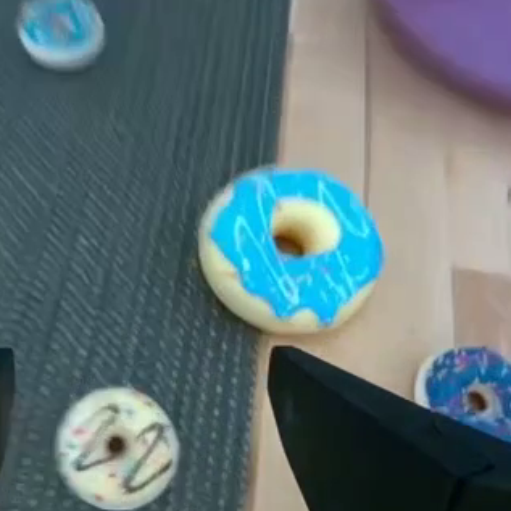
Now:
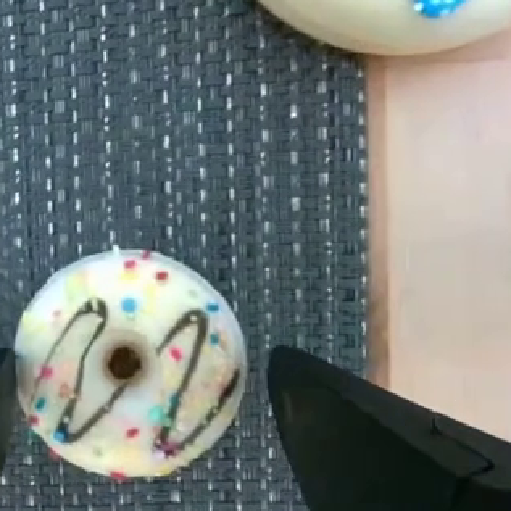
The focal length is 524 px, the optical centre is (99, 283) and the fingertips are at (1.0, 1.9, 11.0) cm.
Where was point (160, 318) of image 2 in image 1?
[141, 422]
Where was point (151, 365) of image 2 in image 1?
[130, 446]
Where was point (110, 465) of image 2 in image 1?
[96, 488]
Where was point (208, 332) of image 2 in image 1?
[162, 435]
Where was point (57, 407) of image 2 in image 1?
[78, 451]
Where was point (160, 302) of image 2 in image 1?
[144, 414]
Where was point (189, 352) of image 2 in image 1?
[151, 442]
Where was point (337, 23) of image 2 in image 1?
[244, 309]
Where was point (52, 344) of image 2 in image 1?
[92, 421]
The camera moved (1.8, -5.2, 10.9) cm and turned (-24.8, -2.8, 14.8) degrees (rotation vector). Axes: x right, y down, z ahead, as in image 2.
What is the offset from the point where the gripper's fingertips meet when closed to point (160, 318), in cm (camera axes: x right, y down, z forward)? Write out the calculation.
In image 1: (141, 422)
Lens distortion: small
Without the rotation = (141, 422) rotated by (24.8, 2.8, -14.8) degrees = (171, 175)
Disparity in y = 175 - 318 = -143 px
Pixels from centre = 175 - 283 = -108 px
Depth = (focal length * move down - pixels from centre * move ahead) / disparity = (524 * (-5.2) - (-108) * 10.9) / (-143) = (-2724.8 - (-1177.2)) / (-143) = -1547.6 / (-143) = 10.8 cm
Right of the camera = (x - centre x) * depth / focal length = (160 - 99) * 10.8 / 524 = 1.3 cm
Down from the camera = (y - centre y) * depth / focal length = (318 - 283) * 10.8 / 524 = 0.7 cm
Offset = (right, down, depth) - fingertips = (1.3, 0.7, 10.8) - (1.0, 1.9, 11.0) = (0.3, -1.2, -0.2) cm
If I closed now, would that point be between the fingertips? maybe
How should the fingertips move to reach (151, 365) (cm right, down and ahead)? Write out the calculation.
In image 1: (130, 446)
Lens distortion: small
Without the rotation = (130, 446) rotated by (24.8, 2.8, -14.8) degrees = (165, 200)
Disparity in y = 200 - 365 = -165 px
Pixels from centre = 200 - 283 = -83 px
Depth = (focal length * move down - pixels from centre * move ahead) / disparity = (524 * (-5.2) - (-83) * 10.9) / (-165) = (-2724.8 - (-904.7)) / (-165) = -1820.1 / (-165) = 11.0 cm
Right of the camera = (x - centre x) * depth / focal length = (151 - 99) * 11.0 / 524 = 1.1 cm
Down from the camera = (y - centre y) * depth / focal length = (365 - 283) * 11.0 / 524 = 1.7 cm
Offset = (right, down, depth) - fingertips = (1.1, 1.7, 11.0) - (1.0, 1.9, 11.0) = (0.1, -0.2, 0.0) cm
If I closed now, would that point be between the fingertips? yes
